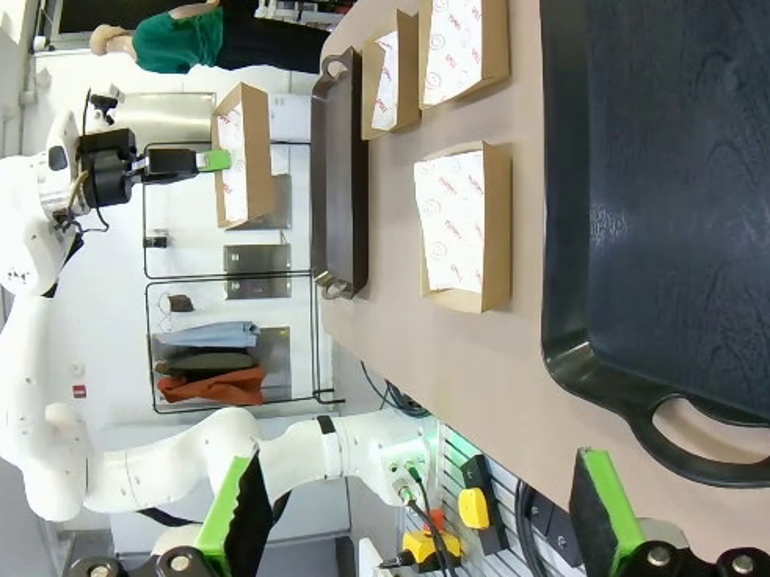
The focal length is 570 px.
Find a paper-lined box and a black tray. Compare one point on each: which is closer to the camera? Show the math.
Paper-lined box: pixel (464, 181), depth ≈ 49.1 cm
Black tray: pixel (333, 220), depth ≈ 100.2 cm
Compare the depths: 49.1 < 100.2
Closer: paper-lined box
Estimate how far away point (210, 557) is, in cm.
9.6
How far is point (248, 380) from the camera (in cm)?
408.5
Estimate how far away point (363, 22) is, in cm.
80.9
